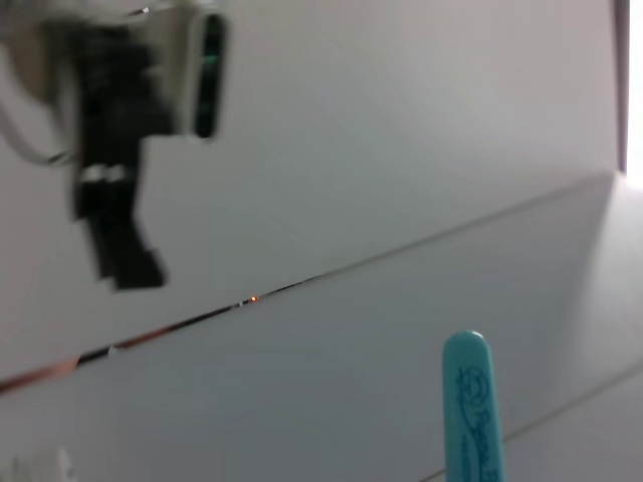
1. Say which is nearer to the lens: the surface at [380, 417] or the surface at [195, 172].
The surface at [380, 417].
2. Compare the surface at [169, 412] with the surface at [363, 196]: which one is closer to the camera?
The surface at [169, 412].
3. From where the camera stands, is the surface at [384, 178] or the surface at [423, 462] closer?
The surface at [423, 462].
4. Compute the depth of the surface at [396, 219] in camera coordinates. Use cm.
93.9 cm.
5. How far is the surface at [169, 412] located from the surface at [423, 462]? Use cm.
29.7 cm.
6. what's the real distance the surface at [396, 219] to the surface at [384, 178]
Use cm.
7.1 cm.
